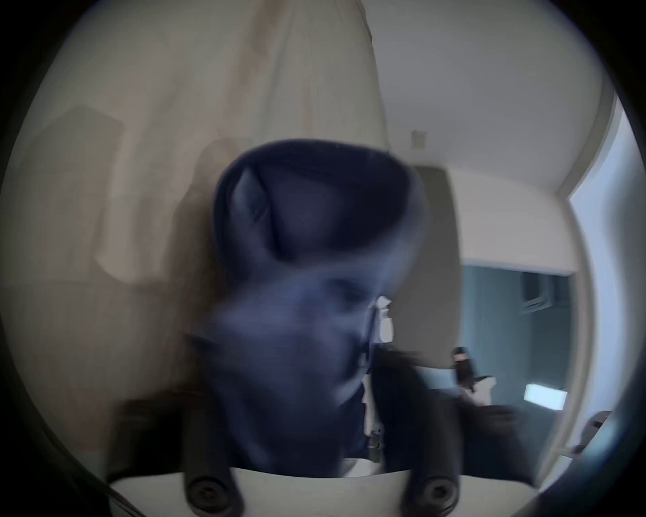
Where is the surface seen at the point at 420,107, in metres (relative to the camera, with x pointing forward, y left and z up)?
(0.916, -0.661, 1.037)

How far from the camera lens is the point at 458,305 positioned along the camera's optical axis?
890mm

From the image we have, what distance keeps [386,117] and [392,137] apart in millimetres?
189

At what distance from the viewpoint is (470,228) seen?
1075 mm

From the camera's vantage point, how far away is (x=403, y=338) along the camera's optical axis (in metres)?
0.934

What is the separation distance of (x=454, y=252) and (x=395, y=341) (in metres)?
0.645

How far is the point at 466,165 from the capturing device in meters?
1.204

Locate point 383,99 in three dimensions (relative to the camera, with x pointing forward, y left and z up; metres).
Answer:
(0.951, -0.402, 1.075)

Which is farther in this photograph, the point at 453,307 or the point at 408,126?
the point at 408,126

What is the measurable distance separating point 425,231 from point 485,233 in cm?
50.0

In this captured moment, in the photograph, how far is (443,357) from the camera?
0.821 m

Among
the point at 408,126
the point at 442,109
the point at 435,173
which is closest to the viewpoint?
the point at 442,109

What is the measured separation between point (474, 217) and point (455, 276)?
538 mm

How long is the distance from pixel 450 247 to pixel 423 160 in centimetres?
82.6

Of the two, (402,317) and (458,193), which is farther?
(458,193)

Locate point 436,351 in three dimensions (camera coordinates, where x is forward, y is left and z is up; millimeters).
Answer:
(846, -616, -502)

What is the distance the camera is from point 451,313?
2.921 feet

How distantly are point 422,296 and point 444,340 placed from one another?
28.8 centimetres

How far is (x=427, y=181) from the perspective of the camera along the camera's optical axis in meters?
1.238

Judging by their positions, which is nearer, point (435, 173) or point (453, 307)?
point (453, 307)

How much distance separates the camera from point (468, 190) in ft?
3.837

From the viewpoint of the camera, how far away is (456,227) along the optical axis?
3.429 feet

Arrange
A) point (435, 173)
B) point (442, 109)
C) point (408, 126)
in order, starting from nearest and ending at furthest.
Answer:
1. point (442, 109)
2. point (408, 126)
3. point (435, 173)
